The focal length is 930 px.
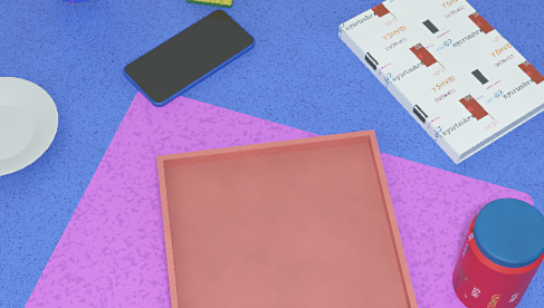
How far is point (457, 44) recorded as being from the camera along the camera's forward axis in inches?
45.92

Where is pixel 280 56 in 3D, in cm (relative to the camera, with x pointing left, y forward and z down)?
(-1.1, 118.2, -12.3)

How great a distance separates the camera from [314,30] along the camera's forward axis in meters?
1.205

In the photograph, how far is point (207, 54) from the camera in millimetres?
1173

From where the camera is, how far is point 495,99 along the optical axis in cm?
111.9

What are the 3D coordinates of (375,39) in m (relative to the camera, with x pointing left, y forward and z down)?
(-0.130, 1.170, -0.144)

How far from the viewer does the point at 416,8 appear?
119.9 cm

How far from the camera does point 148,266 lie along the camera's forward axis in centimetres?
102.2

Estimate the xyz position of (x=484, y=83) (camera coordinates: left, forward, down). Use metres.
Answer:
(-0.260, 1.133, -0.087)

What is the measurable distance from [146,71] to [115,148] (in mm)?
112

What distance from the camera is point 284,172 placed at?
1083 millimetres

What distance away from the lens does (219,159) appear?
108.8 centimetres

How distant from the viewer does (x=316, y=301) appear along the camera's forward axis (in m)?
0.994
